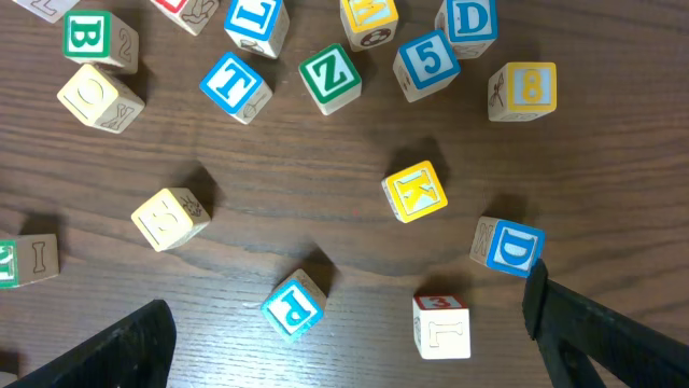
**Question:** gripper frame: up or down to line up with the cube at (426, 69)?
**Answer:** You'd move up.

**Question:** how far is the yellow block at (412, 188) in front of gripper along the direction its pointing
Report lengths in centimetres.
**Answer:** The yellow block at (412, 188) is 12 cm ahead.

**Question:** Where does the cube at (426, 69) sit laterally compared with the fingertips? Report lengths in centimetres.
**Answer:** That's 5 cm right.

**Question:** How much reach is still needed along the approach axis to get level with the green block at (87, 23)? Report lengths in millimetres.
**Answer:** 171 mm more.

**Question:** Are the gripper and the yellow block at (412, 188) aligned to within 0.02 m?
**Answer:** no

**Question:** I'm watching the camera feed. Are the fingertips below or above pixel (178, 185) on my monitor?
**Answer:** The fingertips appear below pixel (178, 185) in the image.

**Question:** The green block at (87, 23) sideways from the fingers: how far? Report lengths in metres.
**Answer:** 0.16 m left, approximately.

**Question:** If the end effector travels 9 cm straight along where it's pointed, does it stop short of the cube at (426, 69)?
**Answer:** yes

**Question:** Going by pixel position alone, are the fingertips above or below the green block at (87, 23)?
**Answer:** In the picture, the fingertips are below the green block at (87, 23).

